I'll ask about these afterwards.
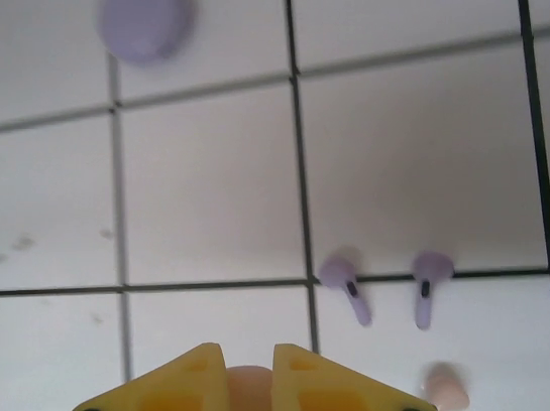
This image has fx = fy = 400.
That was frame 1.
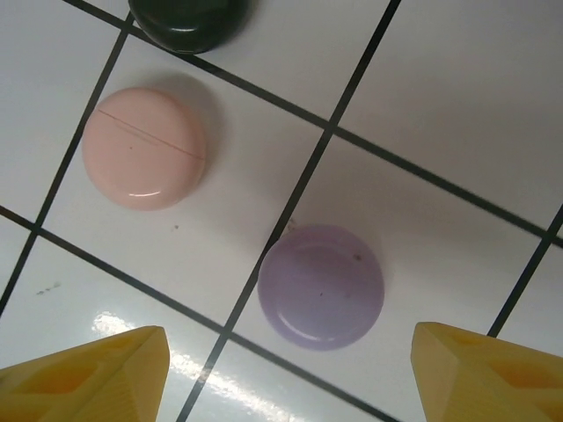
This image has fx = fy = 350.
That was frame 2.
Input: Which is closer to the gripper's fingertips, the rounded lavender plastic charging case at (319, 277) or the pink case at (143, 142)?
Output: the rounded lavender plastic charging case
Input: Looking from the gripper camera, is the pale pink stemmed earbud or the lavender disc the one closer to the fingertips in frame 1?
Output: the pale pink stemmed earbud
